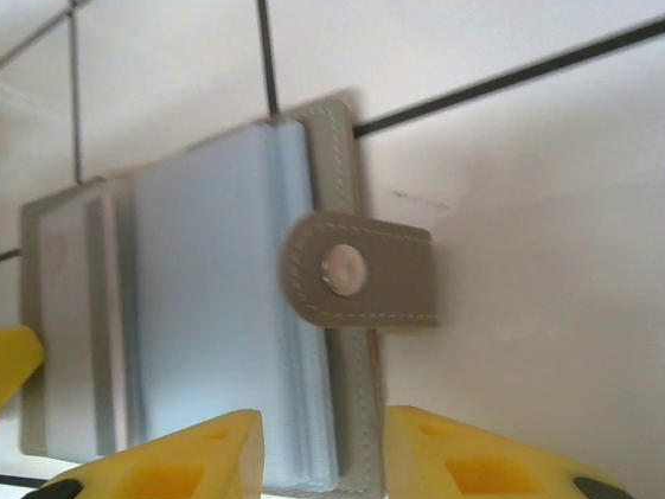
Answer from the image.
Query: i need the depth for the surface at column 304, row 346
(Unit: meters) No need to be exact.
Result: The depth is 0.12 meters.
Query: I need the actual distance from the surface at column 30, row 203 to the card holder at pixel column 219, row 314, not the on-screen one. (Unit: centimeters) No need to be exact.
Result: Approximately 13 centimeters.
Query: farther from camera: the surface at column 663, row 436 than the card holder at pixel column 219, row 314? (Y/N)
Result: N
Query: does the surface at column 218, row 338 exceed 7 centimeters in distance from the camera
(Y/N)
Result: Y
